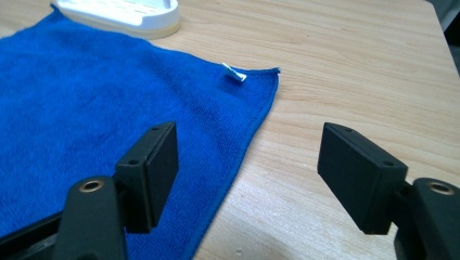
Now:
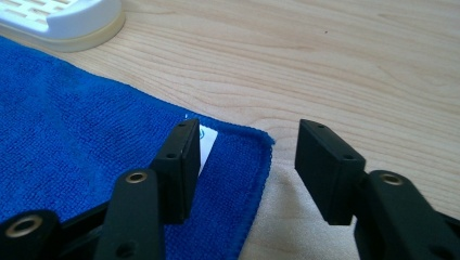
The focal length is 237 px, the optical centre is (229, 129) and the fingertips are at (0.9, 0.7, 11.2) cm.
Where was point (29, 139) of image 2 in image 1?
[135, 76]
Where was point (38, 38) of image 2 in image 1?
[131, 30]
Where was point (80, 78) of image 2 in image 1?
[160, 50]
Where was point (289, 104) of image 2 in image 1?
[286, 67]
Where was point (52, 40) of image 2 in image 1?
[140, 31]
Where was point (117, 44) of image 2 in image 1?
[178, 37]
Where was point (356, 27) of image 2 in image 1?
[327, 34]
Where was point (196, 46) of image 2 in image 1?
[228, 39]
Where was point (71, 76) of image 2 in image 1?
[155, 48]
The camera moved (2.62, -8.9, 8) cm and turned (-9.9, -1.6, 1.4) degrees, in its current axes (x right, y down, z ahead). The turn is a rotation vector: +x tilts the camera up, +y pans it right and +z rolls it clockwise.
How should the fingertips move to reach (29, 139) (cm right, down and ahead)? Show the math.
In image 1: (135, 76)
Lens distortion: small
With the camera's turn undone = (135, 76) rotated by (9.9, 1.6, -1.4) degrees = (136, 34)
Parallax in x = 136 - 29 = 107 px
Pixels from centre = 136 - 229 = -93 px
Depth = (focal length * move right - pixels from centre * move ahead) / parallax = (237 * 2.62 - (-93) * 8) / 107 = (620.94 - (-744)) / 107 = 1364.94 / 107 = 12.8 cm
Right of the camera = (x - centre x) * depth / focal length = (29 - 229) * 12.8 / 237 = -10.8 cm
Down from the camera = (y - centre y) * depth / focal length = (139 - 129) * 12.8 / 237 = 0.5 cm
Offset = (right, down, depth) - fingertips = (-10.8, 0.5, 12.8) - (0.9, 0.7, 11.2) = (-11.7, -0.2, 1.6) cm
Would closing now pinch that exact spot? no
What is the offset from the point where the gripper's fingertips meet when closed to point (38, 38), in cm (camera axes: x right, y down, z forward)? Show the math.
In image 1: (131, 30)
Lens distortion: small
With the camera's turn undone = (131, 30) rotated by (9.9, 1.6, -1.4) degrees = (127, -18)
Parallax in x = 127 - 38 = 89 px
Pixels from centre = 127 - 229 = -102 px
Depth = (focal length * move right - pixels from centre * move ahead) / parallax = (237 * 2.62 - (-102) * 8) / 89 = (620.94 - (-816)) / 89 = 1436.94 / 89 = 16.1 cm
Right of the camera: about -13.1 cm
Down from the camera: about -6.3 cm
Offset = (right, down, depth) - fingertips = (-13.1, -6.3, 16.1) - (0.9, 0.7, 11.2) = (-14.0, -7.0, 4.9) cm
Would closing now pinch that exact spot? no
